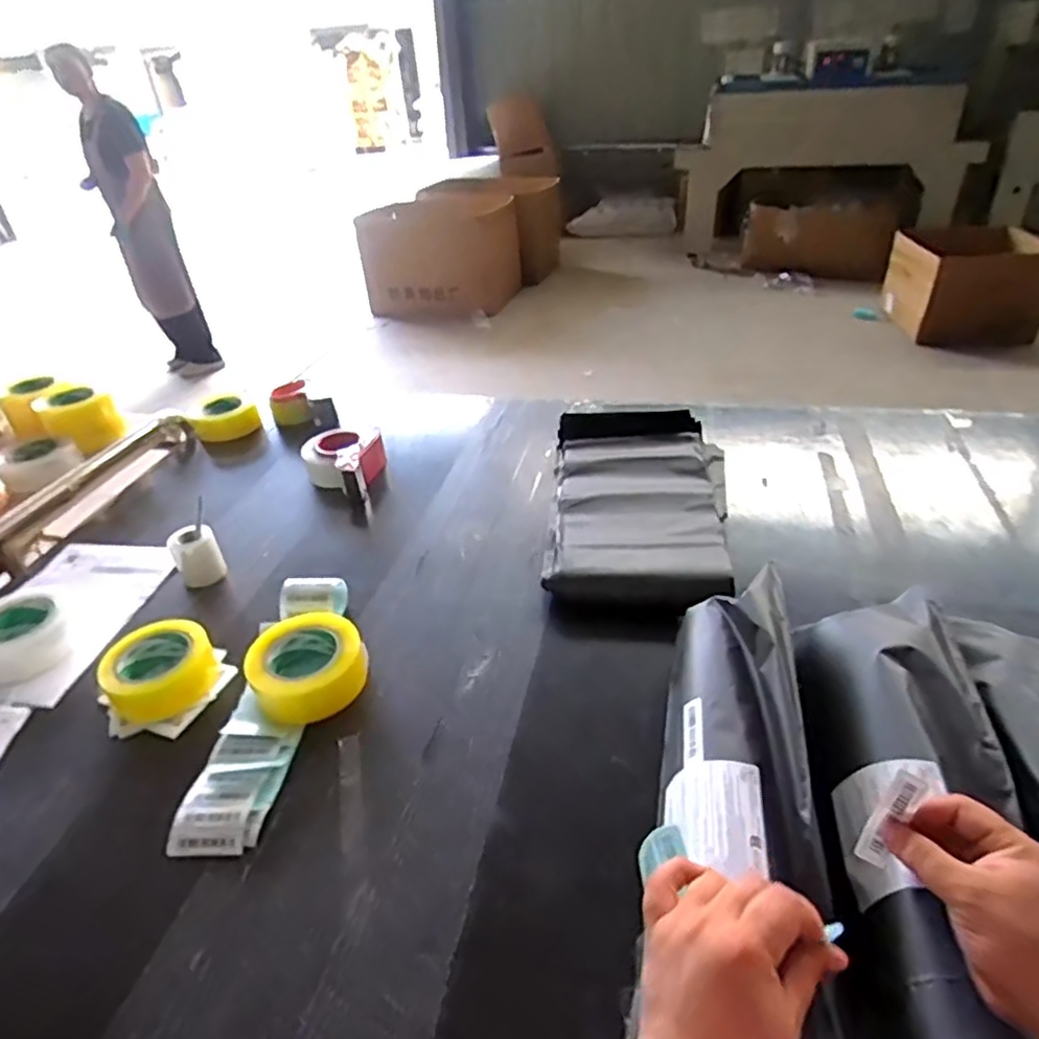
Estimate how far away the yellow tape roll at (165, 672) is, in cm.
77.5
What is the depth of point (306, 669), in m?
0.733
